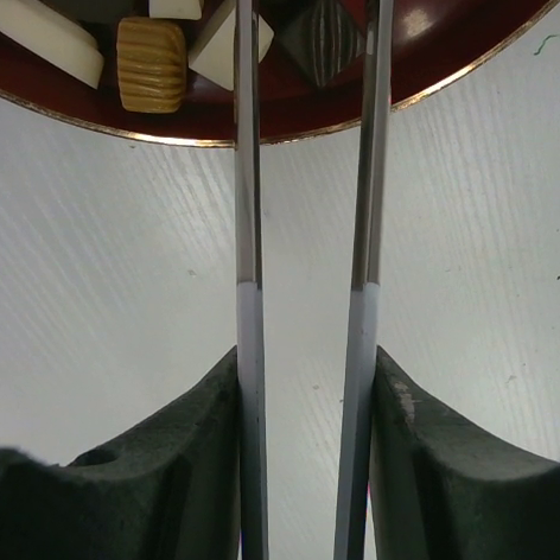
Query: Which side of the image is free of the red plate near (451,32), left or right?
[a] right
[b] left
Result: b
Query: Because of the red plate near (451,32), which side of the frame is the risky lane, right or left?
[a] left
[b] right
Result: b
